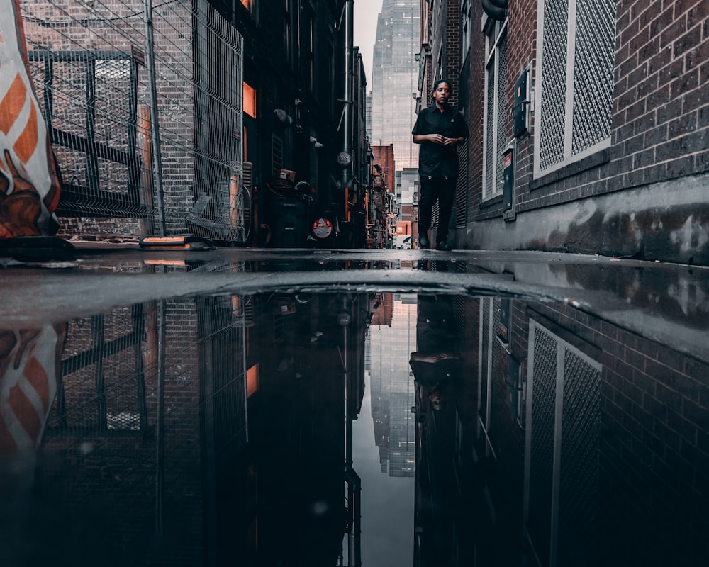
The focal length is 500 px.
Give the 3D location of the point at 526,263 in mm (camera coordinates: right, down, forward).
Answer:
(924, -109, 2691)

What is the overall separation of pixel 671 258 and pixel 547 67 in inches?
125

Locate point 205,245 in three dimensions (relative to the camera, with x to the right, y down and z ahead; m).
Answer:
(-1.46, -0.37, 4.92)

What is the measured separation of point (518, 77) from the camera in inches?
214

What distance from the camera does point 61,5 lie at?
18.9ft

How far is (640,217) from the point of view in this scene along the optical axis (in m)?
2.50

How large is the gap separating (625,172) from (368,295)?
2.02m

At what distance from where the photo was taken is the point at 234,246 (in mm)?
7250

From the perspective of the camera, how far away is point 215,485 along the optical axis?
384mm

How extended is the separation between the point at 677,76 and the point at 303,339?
234 centimetres

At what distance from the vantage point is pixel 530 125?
5023 millimetres

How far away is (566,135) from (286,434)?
4178 millimetres

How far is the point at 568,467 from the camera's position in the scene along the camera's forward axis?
1.37ft

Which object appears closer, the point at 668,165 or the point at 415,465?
the point at 415,465

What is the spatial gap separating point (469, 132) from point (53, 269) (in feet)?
28.2

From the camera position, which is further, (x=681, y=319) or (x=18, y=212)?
(x=18, y=212)

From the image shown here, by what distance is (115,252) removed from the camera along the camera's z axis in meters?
3.75

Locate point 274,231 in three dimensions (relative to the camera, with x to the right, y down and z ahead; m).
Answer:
(-1.30, -0.84, 8.10)

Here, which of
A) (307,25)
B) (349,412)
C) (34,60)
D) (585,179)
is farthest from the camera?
(307,25)

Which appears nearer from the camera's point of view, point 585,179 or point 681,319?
point 681,319

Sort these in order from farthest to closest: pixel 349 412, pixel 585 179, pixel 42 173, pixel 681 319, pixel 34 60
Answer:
pixel 34 60
pixel 585 179
pixel 42 173
pixel 681 319
pixel 349 412

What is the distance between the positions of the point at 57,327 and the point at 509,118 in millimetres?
5832

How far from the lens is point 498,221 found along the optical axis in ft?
20.3
